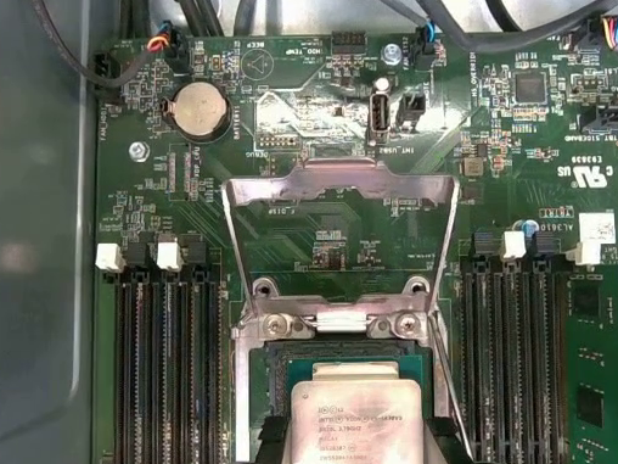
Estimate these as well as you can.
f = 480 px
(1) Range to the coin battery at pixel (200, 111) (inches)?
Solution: 7.0 inches
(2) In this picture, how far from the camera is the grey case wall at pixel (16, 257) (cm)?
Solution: 14.1 centimetres
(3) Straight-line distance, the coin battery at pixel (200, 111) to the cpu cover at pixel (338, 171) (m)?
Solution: 0.055 metres
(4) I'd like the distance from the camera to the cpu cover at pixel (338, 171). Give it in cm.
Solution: 17.8 centimetres
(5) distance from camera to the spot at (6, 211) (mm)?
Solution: 138 millimetres
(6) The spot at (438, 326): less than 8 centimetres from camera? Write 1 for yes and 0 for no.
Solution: 0
